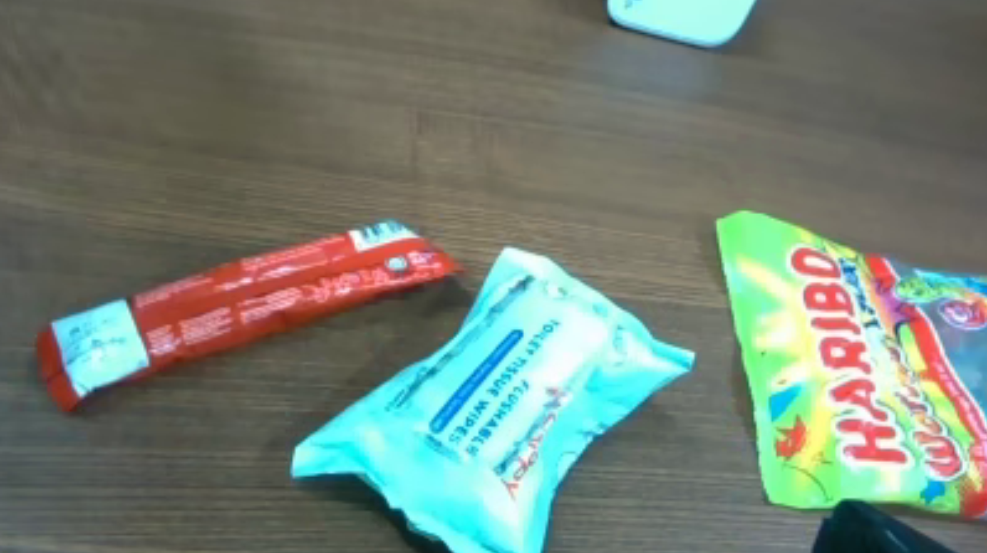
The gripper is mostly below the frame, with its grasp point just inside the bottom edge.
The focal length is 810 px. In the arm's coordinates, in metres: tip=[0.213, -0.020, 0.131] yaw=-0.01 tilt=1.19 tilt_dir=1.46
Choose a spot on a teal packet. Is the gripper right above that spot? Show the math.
Teal packet: pixel (497, 407)
Spot straight below the gripper: below the picture
Error right in the picture ≈ 0.059 m
Error up in the picture ≈ 0.096 m
Picture right, in the arm's axes = (cos(yaw), sin(yaw)) = (cos(-0.01), sin(-0.01)) = (1.000, -0.010)
Picture up, in the arm's axes = (-sin(yaw), cos(yaw)) = (0.010, 1.000)
Move = error right × picture right + error up × picture up = 0.059 × (1.000, -0.010) + 0.096 × (0.010, 1.000) = (0.060, 0.095) m
Target = tip + move = (0.213, -0.020) + (0.060, 0.095) = (0.273, 0.075) m
Distance to move = √(0.060² + 0.095²) = 0.112 m
Lined up (within 0.02 m)? 0.112 ≥ 0.02, so no
